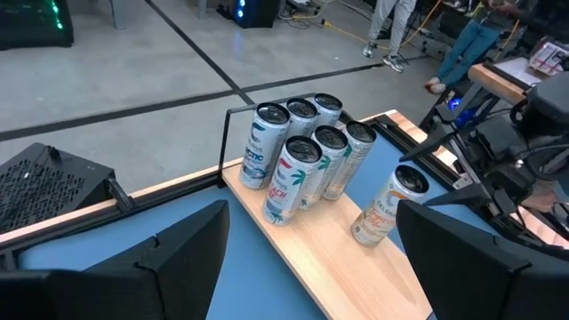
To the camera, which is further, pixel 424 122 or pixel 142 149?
pixel 424 122

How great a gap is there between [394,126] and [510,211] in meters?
0.535

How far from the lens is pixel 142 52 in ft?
7.658

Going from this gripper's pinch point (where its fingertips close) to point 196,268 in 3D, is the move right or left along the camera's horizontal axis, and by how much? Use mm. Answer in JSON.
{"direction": "left", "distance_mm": 35}

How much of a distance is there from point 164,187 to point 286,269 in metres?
0.264

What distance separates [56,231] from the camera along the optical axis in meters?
0.436

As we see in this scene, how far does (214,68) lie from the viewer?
2420 mm

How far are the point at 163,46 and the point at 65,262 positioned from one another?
97.41 inches

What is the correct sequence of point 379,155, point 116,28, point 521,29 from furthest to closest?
point 521,29 → point 116,28 → point 379,155

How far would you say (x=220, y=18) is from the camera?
3.212 meters

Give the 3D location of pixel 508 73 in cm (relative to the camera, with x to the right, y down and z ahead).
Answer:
(125.9, -50.9, 162.4)

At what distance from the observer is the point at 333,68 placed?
2987mm

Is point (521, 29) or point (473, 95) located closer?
point (473, 95)

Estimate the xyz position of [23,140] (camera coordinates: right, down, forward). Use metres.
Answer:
(-1.381, -0.118, 1.490)

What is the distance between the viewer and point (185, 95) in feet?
6.776

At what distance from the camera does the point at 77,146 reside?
1.539 metres

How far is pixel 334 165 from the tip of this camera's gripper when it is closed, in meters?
0.347

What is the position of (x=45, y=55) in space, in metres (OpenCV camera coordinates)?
(-1.716, -0.760, 2.022)

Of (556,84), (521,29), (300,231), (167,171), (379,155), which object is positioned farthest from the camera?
(521,29)

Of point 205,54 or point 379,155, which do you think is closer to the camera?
point 379,155

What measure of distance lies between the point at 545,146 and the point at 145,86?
2.203 meters

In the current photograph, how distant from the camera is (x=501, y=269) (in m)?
0.061

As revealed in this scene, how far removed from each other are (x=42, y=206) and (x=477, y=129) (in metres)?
0.996

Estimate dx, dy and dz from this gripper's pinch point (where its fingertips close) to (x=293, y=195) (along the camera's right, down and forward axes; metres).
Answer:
(-0.001, 0.030, 0.322)

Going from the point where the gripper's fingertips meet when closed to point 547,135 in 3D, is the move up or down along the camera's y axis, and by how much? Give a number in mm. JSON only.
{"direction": "up", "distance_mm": 53}

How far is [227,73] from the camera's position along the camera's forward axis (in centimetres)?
242.0

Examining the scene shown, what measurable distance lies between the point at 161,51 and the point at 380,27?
7.579ft
